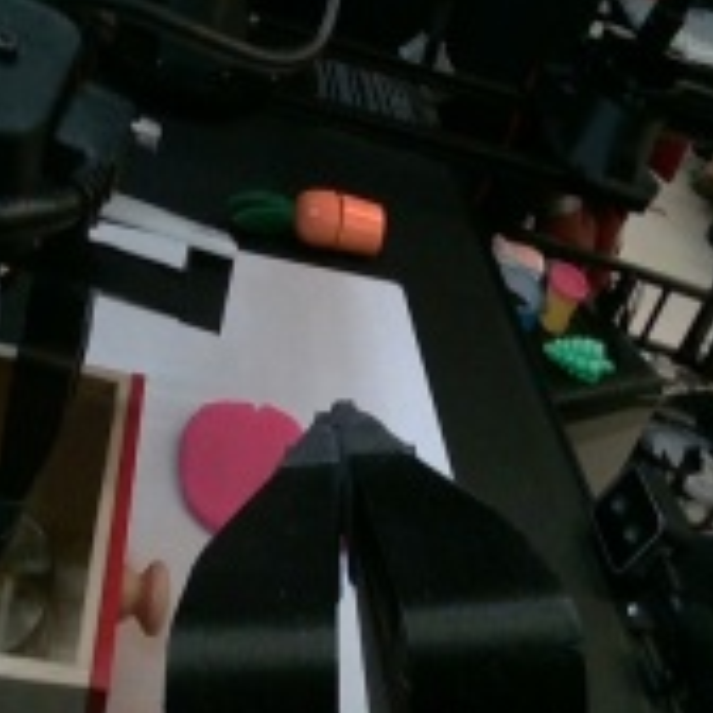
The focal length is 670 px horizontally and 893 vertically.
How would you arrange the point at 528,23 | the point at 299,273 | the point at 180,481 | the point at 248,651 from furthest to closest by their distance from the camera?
the point at 528,23 > the point at 299,273 > the point at 180,481 > the point at 248,651

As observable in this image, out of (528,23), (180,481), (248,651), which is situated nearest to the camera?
(248,651)

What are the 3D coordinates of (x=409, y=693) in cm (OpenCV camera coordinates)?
(0.6, 2.8, 7.4)

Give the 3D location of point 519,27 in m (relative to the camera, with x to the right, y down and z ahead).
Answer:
(0.176, -0.267, 0.722)

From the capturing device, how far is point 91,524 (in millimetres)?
276

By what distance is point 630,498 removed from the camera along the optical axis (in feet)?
1.302

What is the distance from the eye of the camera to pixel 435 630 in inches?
2.90

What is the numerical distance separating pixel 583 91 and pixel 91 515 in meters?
0.590

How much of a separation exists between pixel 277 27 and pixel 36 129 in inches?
23.62

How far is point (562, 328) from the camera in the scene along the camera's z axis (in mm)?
779

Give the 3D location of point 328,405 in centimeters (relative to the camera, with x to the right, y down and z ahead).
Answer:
(-1.8, 2.3, 41.9)

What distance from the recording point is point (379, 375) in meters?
0.450

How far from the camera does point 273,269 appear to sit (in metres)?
0.479

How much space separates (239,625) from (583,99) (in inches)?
27.15

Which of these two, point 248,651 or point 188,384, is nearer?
point 248,651

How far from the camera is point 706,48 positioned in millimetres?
857

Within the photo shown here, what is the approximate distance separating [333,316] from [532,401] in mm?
150

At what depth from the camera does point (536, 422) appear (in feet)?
1.557

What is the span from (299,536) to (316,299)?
1.265 ft

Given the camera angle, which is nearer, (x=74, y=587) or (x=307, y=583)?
(x=307, y=583)

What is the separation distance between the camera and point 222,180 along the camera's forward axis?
53.0 centimetres

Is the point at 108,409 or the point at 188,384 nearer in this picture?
the point at 108,409

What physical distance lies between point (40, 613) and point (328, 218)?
1.015 ft
